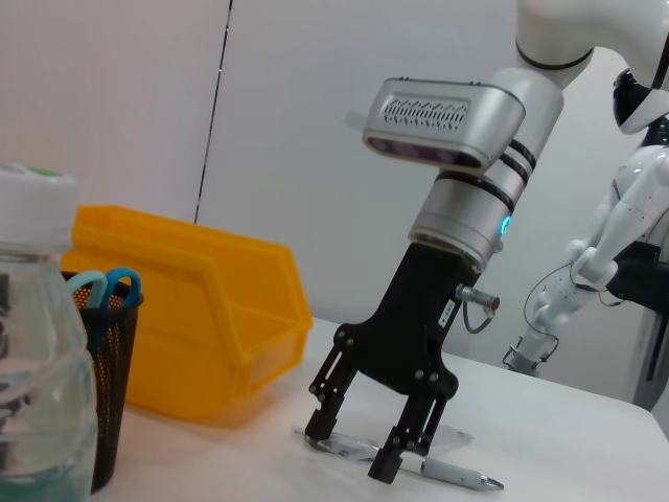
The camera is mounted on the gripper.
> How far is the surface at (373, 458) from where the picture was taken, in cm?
I'd estimate 44.3 centimeters.
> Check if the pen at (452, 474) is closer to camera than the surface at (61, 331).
No
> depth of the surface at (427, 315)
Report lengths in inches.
Depth: 15.8 inches.
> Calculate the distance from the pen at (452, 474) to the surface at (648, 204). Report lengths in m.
Around 1.608 meters, point to point.
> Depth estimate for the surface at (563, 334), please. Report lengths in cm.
The camera is 229.1 centimeters from the surface at (563, 334).
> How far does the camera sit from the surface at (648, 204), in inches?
Approximately 70.6 inches.
